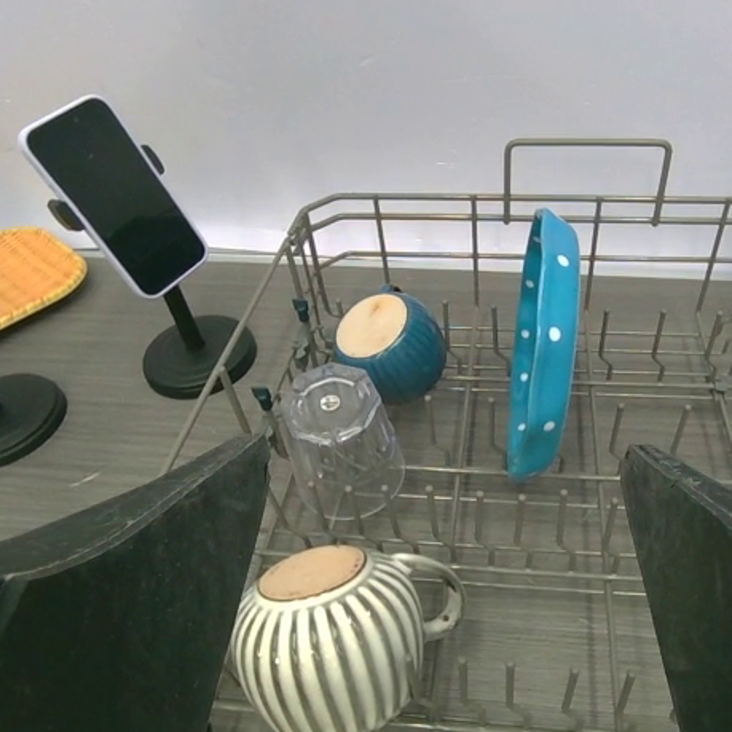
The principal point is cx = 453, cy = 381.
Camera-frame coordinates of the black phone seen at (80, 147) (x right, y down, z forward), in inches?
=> -10.9, -6.9, 18.1
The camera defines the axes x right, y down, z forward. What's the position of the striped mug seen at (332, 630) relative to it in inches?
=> -2.3, 4.6, 11.6
